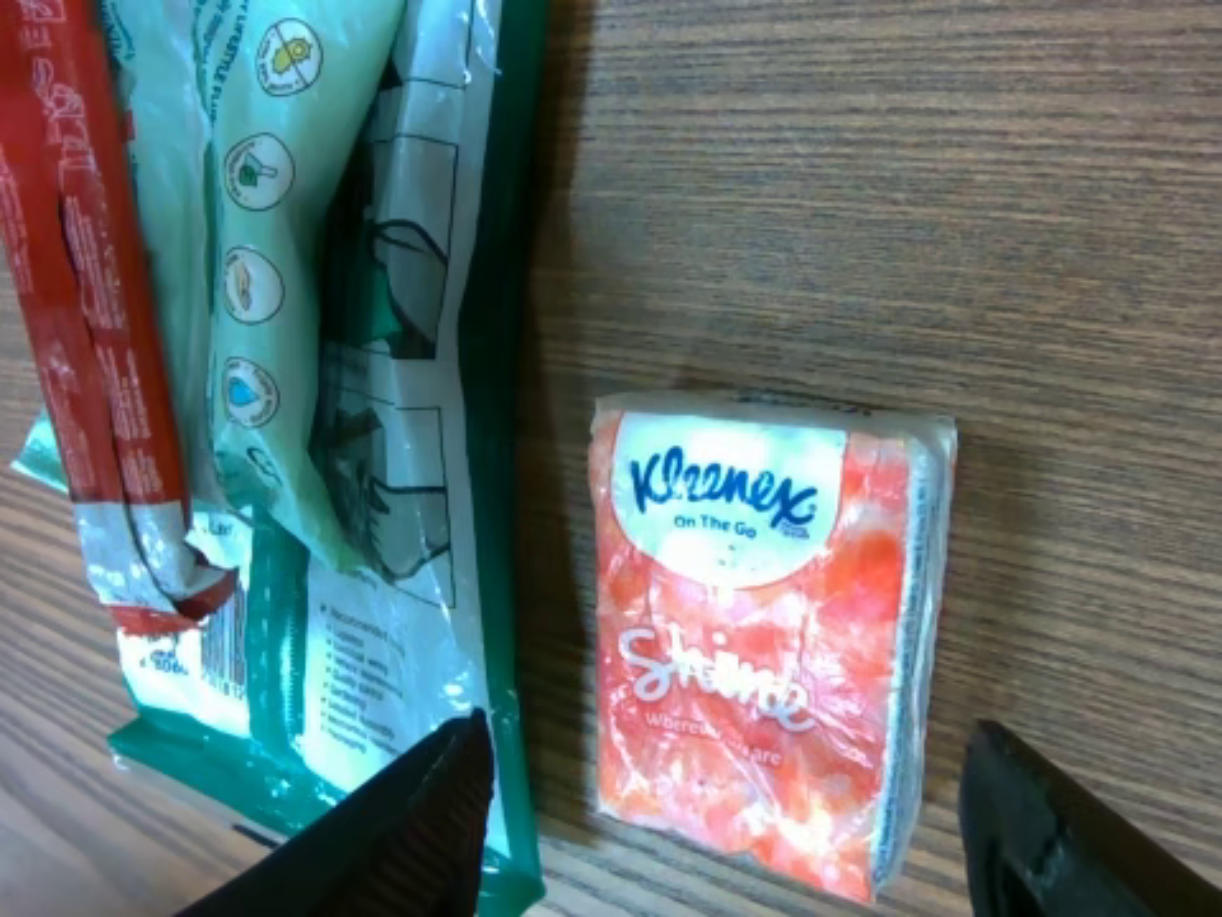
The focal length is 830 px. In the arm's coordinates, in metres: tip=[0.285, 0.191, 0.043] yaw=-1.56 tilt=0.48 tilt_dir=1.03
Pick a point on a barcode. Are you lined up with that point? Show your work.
Barcode: at (232, 640)
Spot straight below the gripper: (804, 665)
Gap right in the image ≈ -0.152 m
Gap up in the image ≈ -0.030 m (measured parallel to the ground, though from here the point appears above the landing spot)
Image right, in the arm's axes = (cos(yaw), sin(yaw)) = (cos(-1.56), sin(-1.56)) = (0.011, -1.000)
Image up, in the arm's axes = (-sin(yaw), cos(yaw)) = (1.000, 0.011)
Move = gap right * image right + gap up * image up = -0.152 * (0.011, -1.000) + (-0.030) * (1.000, 0.011) = (-0.032, 0.152) m
New position = tip + move = (0.285, 0.191) + (-0.032, 0.152) = (0.253, 0.343) m
Length of the move = sqrt((-0.032)^2 + 0.152^2) = 0.155 m
Lined up (within 0.02 m)? 0.155 >= 0.02, so no
